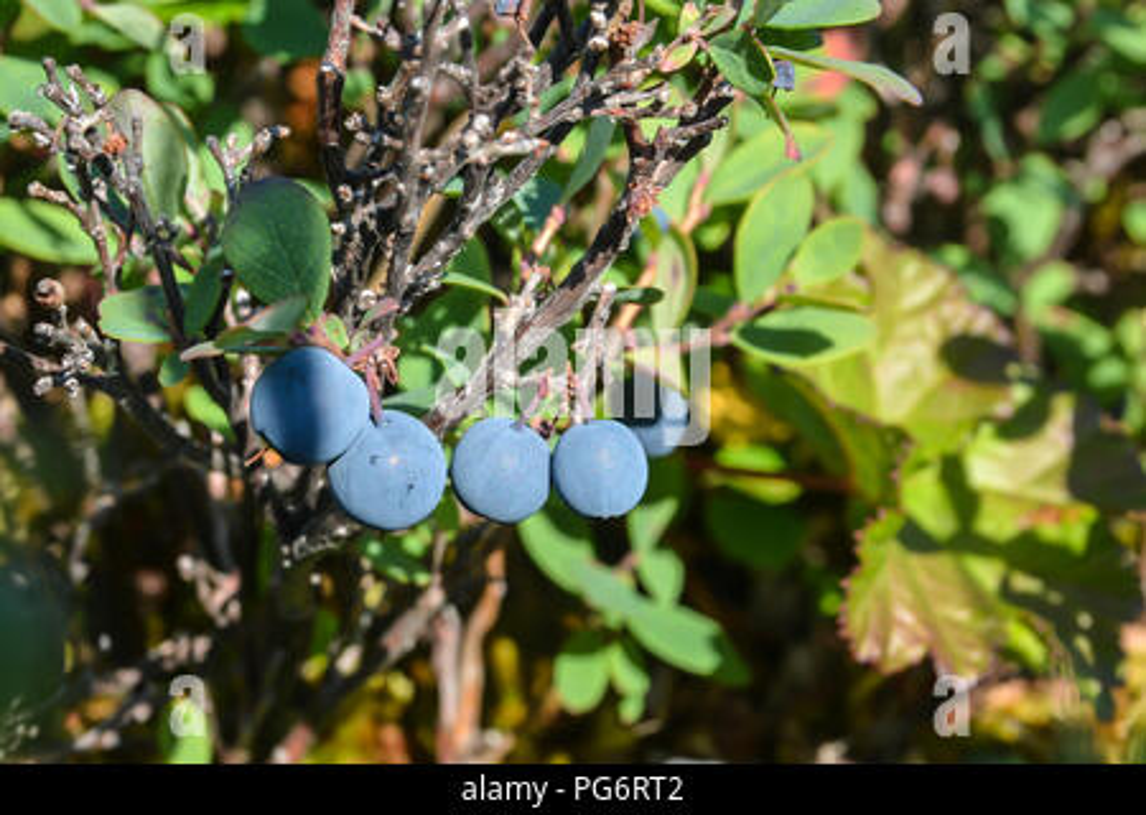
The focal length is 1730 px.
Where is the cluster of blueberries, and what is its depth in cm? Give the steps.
Pixel: (480, 459)
Opposite edges: (250, 418), (648, 474)
Span in pixels = sqrt((648 - 250)**2 + (474 - 418)**2) = 402 px
Actual span ~ 3.1 cm
Distance from the camera = focal length * actual span / span in pixels = 1730 * 3.1 / 402 = 13.3 cm
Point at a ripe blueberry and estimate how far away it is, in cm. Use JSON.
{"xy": [390, 474], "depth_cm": 13.1}
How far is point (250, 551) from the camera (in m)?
0.192
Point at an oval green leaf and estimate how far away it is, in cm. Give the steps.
Pixel: (856, 72)
Opposite edges: (770, 47), (920, 95)
Span in pixels = sqrt((920 - 770)**2 + (95 - 47)**2) = 157 px
Actual span ~ 1.2 cm
Distance from the camera = focal length * actual span / span in pixels = 1730 * 1.2 / 157 = 13.2 cm
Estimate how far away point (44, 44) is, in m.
0.173
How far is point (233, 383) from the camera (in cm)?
15.6
